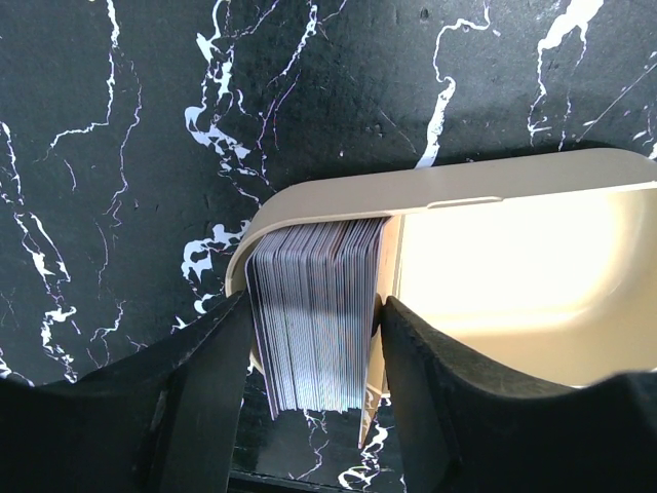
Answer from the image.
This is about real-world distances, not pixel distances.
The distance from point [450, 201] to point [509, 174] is 32mm.
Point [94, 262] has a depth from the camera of 219mm.
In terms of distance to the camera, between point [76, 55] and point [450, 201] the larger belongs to point [76, 55].
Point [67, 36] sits 157mm from the camera.
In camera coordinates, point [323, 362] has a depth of 149mm.
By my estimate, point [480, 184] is 143mm from the camera.
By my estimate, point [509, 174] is 148mm from the camera.
